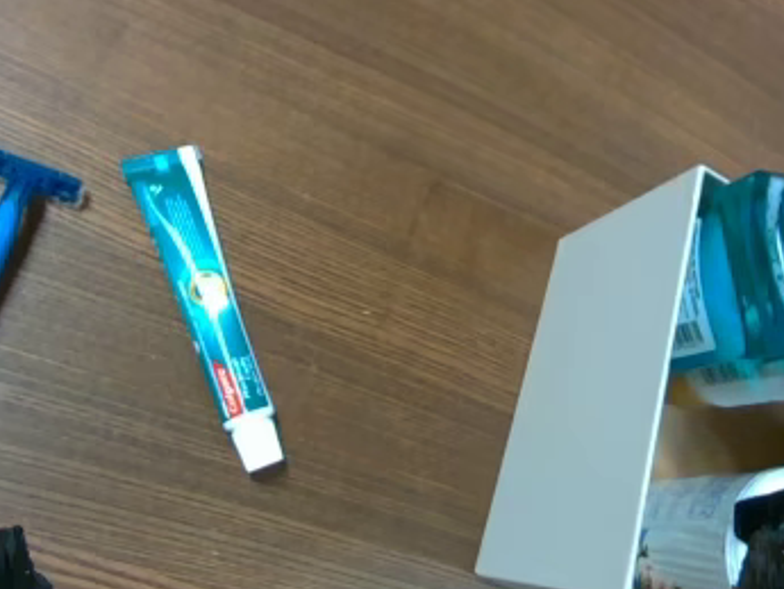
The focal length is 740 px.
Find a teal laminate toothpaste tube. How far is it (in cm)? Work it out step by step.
Position in the image: (162, 176)
Endpoints: (158, 154), (251, 471)
Apparent size = √((251 - 158)² + (471 - 154)²) = 330 px
True size ≈ 14.0 cm
Depth = focal length × true size / apparent size = 740 × 14.0 / 330 = 31.4 cm
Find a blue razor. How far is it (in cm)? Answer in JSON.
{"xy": [30, 178], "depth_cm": 29.3}
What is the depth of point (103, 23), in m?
0.33
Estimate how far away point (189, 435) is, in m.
0.30
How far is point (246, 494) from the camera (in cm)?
30.8
